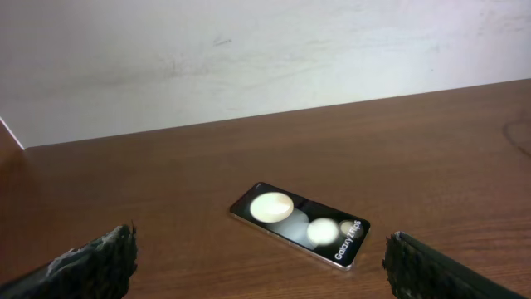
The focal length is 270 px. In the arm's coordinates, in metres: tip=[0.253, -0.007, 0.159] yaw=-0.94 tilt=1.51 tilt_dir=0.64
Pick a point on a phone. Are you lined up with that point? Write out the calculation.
Phone: at (323, 231)
Going straight down, the gripper lands: below the picture
Error right in the picture ≈ 0.043 m
Error up in the picture ≈ 0.153 m
Picture right, in the arm's axes = (cos(yaw), sin(yaw)) = (cos(-0.94), sin(-0.94)) = (0.590, -0.808)
Picture up, in the arm's axes = (-sin(yaw), cos(yaw)) = (0.808, 0.590)
Move = error right * picture right + error up * picture up = 0.043 * (0.590, -0.808) + 0.153 * (0.808, 0.590) = (0.149, 0.056) m
New position = tip + move = (0.253, -0.007) + (0.149, 0.056) = (0.402, 0.049) m
Distance to move = sqrt(0.149^2 + 0.056^2) = 0.159 m
Lined up (within 0.02 m)? 0.159 >= 0.02, so no
